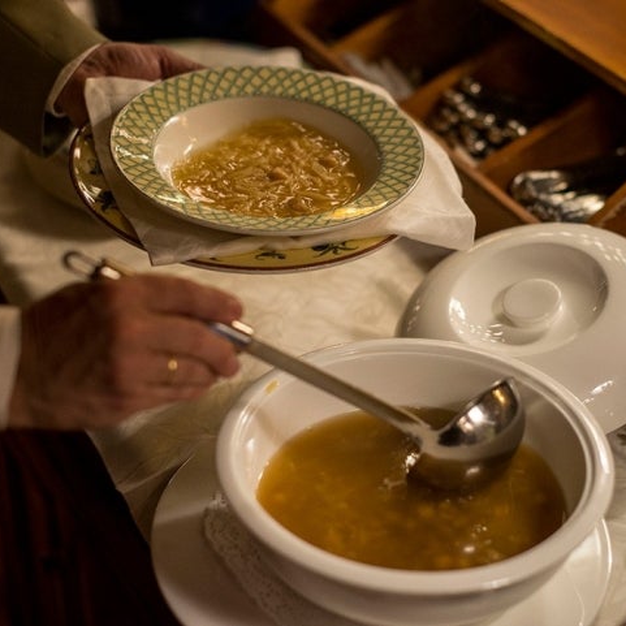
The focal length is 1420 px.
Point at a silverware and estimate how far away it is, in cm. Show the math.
Location: (434, 445)
Opposite edges: (63, 262), (508, 457)
Span in pixels = √((508 - 63)² + (457 - 262)²) = 486 px
Physical span ≈ 31.3 cm
Depth = focal length × physical span / span in pixels = 1420 × 31.3 / 486 = 91.5 cm
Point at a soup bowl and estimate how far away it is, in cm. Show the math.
Location: (259, 100)
Opposite edges: (113, 132), (423, 147)
Span in pixels = √((423 - 113)² + (147 - 132)²) = 310 px
Physical span ≈ 24.1 cm
Depth = focal length × physical span / span in pixels = 1420 × 24.1 / 310 = 110.4 cm
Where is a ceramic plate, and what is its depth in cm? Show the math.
Location: (241, 262)
Opposite edges: (74, 181), (376, 249)
Span in pixels = √((376 - 74)² + (249 - 181)²) = 310 px
Physical span ≈ 21.9 cm
Depth = focal length × physical span / span in pixels = 1420 × 21.9 / 310 = 100.3 cm
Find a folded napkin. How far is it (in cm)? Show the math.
Location: (191, 238)
Opposite edges: (106, 176), (473, 223)
Span in pixels = √((473 - 106)² + (223 - 176)²) = 370 px
Physical span ≈ 26.8 cm
Depth = focal length × physical span / span in pixels = 1420 × 26.8 / 370 = 102.9 cm
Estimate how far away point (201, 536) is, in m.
0.940
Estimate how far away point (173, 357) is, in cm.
85.0
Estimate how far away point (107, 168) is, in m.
1.040
